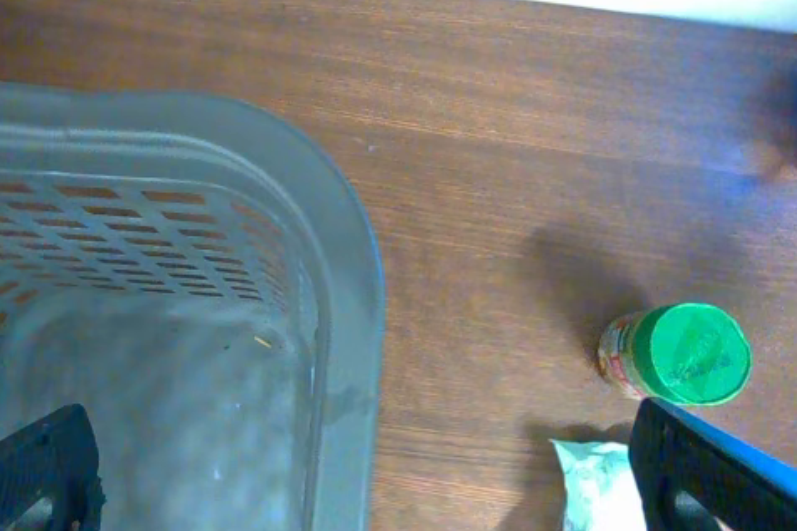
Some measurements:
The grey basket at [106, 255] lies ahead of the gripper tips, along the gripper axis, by 21.3 cm.
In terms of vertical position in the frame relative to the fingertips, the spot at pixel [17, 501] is further down.
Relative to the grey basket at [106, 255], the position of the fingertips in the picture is lower.
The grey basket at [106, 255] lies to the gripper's left.
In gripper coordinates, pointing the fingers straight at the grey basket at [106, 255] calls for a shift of 15.4 cm to the left and 7.6 cm down.
